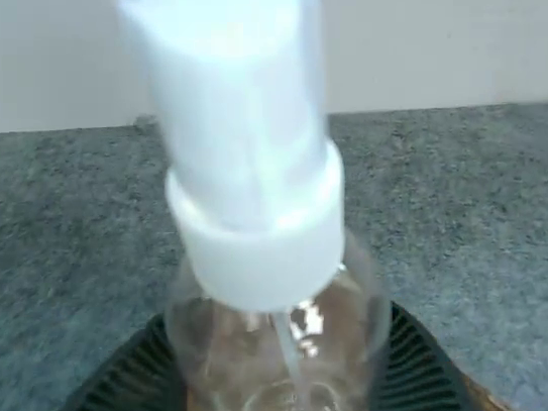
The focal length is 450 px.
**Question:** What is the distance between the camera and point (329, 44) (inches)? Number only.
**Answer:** 9.0

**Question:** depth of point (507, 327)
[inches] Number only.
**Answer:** 7.1

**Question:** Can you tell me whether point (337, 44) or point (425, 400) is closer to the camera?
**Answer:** point (425, 400)

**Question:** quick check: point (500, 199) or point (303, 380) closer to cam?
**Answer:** point (303, 380)

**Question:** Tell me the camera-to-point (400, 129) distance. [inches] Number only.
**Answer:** 10.0

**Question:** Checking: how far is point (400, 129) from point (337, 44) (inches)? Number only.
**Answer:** 2.3

